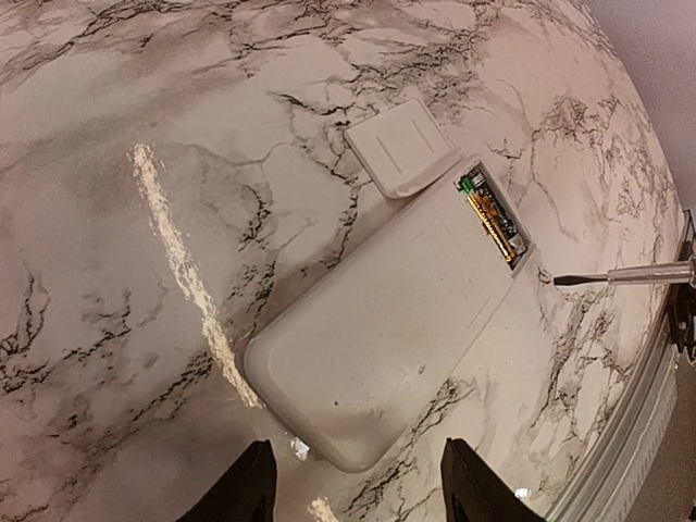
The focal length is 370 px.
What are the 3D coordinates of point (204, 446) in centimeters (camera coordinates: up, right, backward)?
(-5.4, -4.5, -9.6)

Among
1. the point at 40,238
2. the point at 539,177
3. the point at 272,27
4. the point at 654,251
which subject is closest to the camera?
the point at 40,238

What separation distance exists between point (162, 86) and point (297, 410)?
0.376ft

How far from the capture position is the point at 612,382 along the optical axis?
0.211 m

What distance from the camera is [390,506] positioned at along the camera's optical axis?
120 mm

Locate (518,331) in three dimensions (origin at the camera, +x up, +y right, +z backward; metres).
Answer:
(-0.030, 0.079, -0.165)

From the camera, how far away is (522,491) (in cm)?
15.4

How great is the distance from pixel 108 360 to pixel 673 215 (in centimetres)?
59.7

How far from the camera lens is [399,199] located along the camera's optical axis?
0.470ft

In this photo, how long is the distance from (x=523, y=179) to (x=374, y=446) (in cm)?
16.1

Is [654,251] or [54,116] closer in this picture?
[54,116]

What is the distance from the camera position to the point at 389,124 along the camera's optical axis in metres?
0.147

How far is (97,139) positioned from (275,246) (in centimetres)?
7.1

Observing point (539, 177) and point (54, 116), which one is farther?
point (539, 177)

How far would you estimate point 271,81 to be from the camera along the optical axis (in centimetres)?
12.5

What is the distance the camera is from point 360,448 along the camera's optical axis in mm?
100

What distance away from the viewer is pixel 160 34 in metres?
0.107

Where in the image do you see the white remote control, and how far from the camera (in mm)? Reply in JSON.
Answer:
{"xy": [381, 315], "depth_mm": 109}
